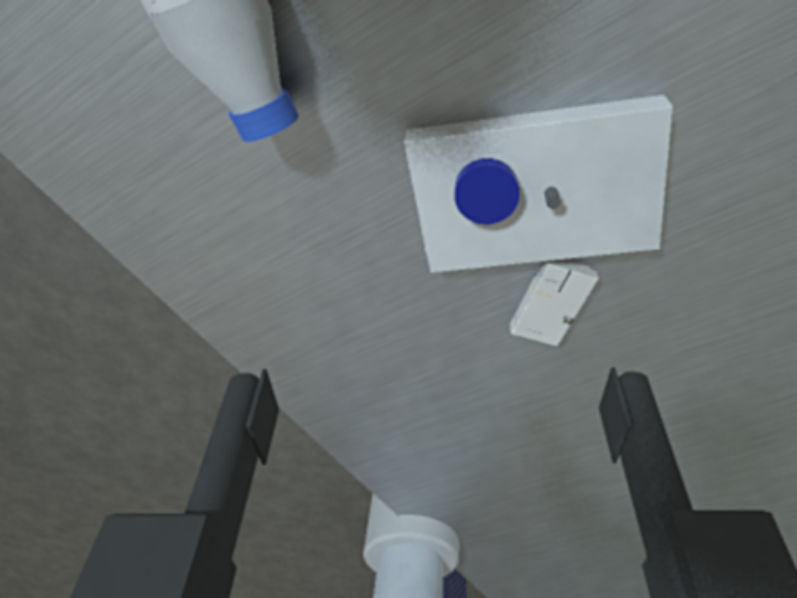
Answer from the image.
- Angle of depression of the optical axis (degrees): 52
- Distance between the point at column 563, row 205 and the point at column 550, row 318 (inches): 3.3
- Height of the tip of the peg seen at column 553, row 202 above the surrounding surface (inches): 0.4
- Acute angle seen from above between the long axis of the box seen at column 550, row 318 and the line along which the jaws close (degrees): 72
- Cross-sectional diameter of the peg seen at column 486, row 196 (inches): 1.3
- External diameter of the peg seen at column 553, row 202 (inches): 0.3
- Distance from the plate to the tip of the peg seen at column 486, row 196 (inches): 0.4
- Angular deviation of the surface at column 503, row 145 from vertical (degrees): 90
